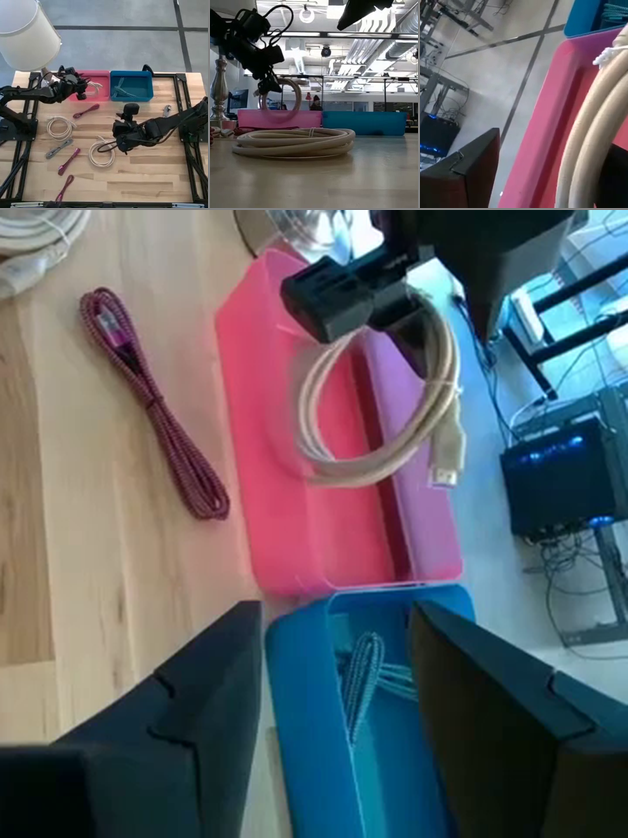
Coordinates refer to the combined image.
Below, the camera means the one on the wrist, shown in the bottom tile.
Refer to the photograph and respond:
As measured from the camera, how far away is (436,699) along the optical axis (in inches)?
3.57

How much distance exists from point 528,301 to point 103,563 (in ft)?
12.10

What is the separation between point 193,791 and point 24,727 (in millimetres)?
258

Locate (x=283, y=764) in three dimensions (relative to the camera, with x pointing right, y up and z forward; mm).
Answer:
(-21, -161, 377)

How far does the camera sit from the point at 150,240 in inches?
16.53

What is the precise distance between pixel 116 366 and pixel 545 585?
291.4cm

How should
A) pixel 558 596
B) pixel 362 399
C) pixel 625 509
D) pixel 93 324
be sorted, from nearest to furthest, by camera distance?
pixel 93 324 → pixel 362 399 → pixel 625 509 → pixel 558 596

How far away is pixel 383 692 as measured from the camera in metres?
0.46

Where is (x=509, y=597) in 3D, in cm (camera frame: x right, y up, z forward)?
(89.8, -34.1, 263.7)

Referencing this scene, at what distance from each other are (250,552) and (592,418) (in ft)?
9.43

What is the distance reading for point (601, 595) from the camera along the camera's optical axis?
305.4cm

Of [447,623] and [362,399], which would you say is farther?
[362,399]

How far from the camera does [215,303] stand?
1.485 feet

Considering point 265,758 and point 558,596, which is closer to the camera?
point 265,758

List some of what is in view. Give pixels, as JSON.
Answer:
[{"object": "beige coiled USB cable", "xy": [375, 394]}]

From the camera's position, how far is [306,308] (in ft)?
0.99

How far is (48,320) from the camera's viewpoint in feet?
1.11

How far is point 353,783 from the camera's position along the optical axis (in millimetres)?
331
